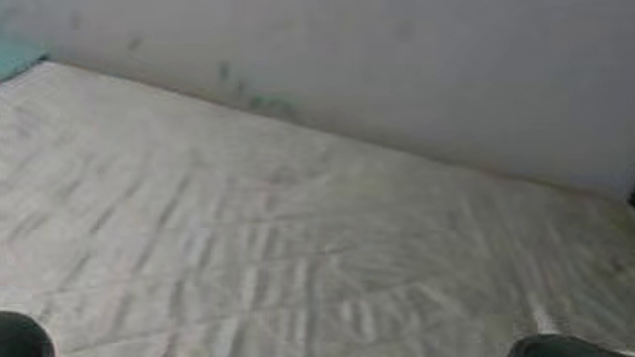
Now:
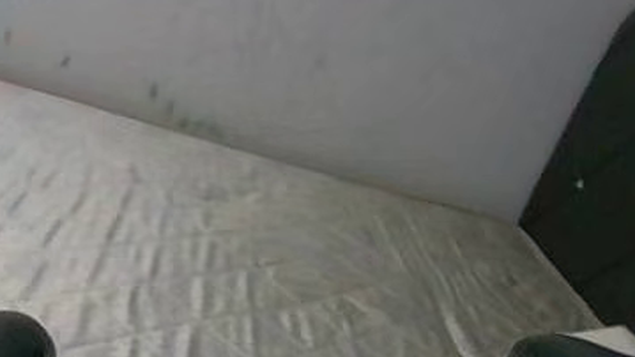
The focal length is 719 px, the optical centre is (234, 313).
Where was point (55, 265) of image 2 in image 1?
[100, 255]
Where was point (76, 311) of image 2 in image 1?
[115, 304]
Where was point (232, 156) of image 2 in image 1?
[305, 136]
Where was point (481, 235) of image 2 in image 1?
[584, 216]
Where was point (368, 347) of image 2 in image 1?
[438, 343]
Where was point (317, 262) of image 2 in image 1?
[388, 248]
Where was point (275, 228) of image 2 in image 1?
[344, 212]
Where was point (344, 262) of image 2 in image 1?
[419, 248]
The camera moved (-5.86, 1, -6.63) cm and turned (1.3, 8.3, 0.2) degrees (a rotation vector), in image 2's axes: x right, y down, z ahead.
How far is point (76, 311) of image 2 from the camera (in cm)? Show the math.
Same point in image 1: (115, 304)
Lens distortion: small
Corrected for the turn = (115, 304) rotated by (-1.3, -8.3, -0.2) degrees = (5, 321)
Disparity in x = 5 − 76 = -71 px
Pixels from centre = 5 − 234 = -229 px
Depth = (focal length × move right − pixels from centre × move ahead) / disparity = (719 × (-5.86) − (-229) × (-6.63)) / (-71) = (-4213.34 − 1518.27) / (-71) = -5731.61 / (-71) = 80.7 cm
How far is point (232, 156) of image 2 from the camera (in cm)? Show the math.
Same point in image 1: (305, 136)
Lens distortion: small
Corrected for the turn = (305, 136) rotated by (-1.3, -8.3, -0.2) degrees = (200, 154)
Disparity in x = 200 − 232 = -32 px
Pixels from centre = 200 − 234 = -34 px
Depth = (focal length × move right − pixels from centre × move ahead) / disparity = (719 × (-5.86) − (-34) × (-6.63)) / (-32) = (-4213.34 − 225.42) / (-32) = -4438.76 / (-32) = 138.7 cm
